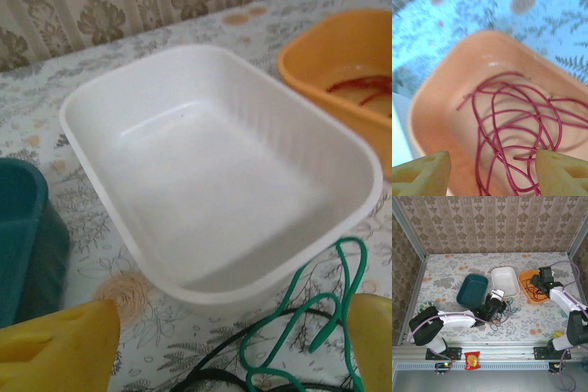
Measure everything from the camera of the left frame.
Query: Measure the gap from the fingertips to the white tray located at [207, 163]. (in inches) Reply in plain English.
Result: The distance from the fingertips to the white tray located at [207, 163] is 8.4 inches.
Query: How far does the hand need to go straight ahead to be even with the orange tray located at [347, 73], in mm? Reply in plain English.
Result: Along the tool axis, the orange tray located at [347, 73] sits beyond the tool tip by 318 millimetres.
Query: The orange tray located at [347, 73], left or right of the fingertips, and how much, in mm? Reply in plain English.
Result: Measured sideways from the fingers, the position of the orange tray located at [347, 73] is 135 millimetres to the right.
